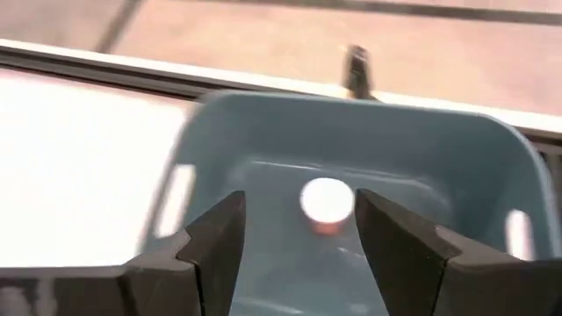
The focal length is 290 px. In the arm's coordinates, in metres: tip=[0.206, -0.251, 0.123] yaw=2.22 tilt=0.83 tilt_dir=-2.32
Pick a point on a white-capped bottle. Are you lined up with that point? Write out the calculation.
White-capped bottle: pixel (328, 202)
Where the gripper would land if lowered vertically: (322, 249)
Offset right in the picture ≈ 0.008 m
Offset up in the picture ≈ 0.018 m
Picture right, in the arm's axes = (cos(yaw), sin(yaw)) = (cos(2.22), sin(2.22)) = (-0.605, 0.797)
Picture up, in the arm's axes = (-sin(yaw), cos(yaw)) = (-0.797, -0.605)
Move = offset right × picture right + offset up × picture up = 0.008 × (-0.605, 0.797) + 0.018 × (-0.797, -0.605) = (-0.019, -0.005) m
Target = tip + move = (0.206, -0.251) + (-0.019, -0.005) = (0.187, -0.256) m
Distance to move = √((-0.019)² + (-0.005)²) = 0.01965 m
Lined up (within 0.02 m)? 0.01965 < 0.02, so yes
